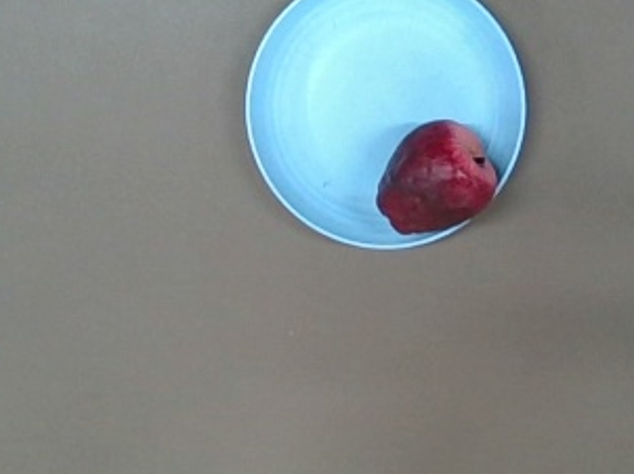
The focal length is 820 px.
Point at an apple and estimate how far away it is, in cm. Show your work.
Position in the image: (437, 177)
Opposite edges: (378, 208), (484, 151)
Size in the image = sqrt((484 - 378)^2 + (208 - 151)^2) = 120 px
Real size: about 8.3 cm
Distance = focal length * real size / size in the image = 820 * 8.3 / 120 = 56.7 cm
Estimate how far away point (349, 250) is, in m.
0.63
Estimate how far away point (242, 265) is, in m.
0.64
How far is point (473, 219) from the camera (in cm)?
61.8
